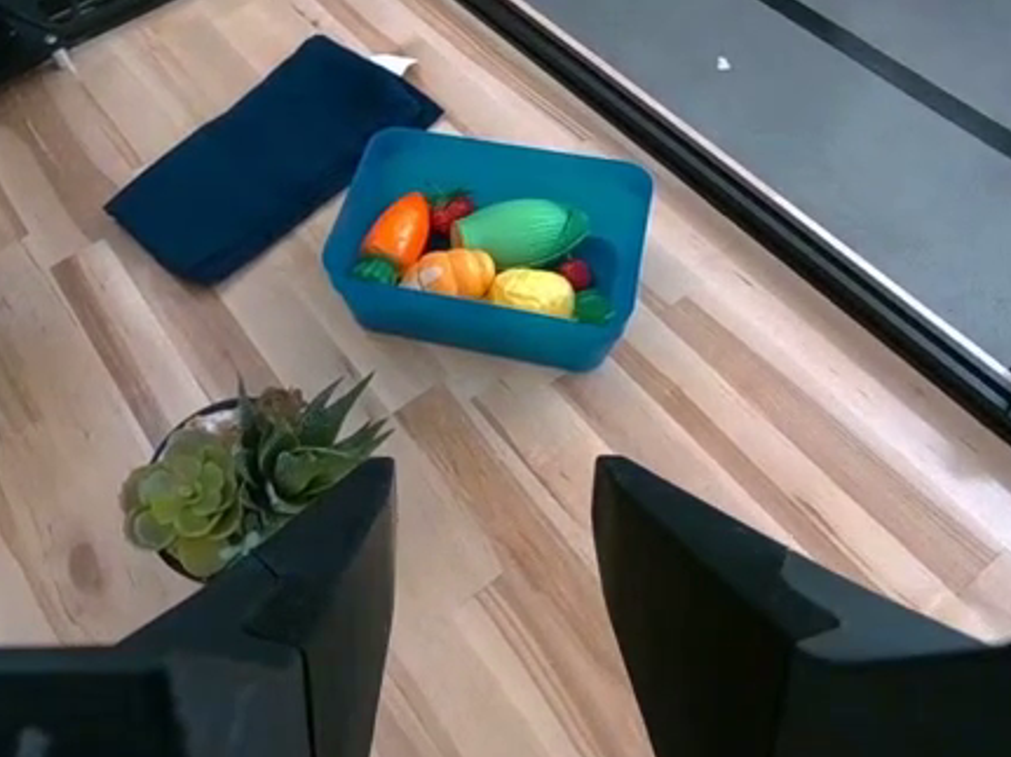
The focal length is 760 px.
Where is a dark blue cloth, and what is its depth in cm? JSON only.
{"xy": [247, 176], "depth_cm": 57.0}
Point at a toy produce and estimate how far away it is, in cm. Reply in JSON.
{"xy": [451, 273], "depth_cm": 46.5}
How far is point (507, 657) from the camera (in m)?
0.402
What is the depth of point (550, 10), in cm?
201.4
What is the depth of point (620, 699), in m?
0.389
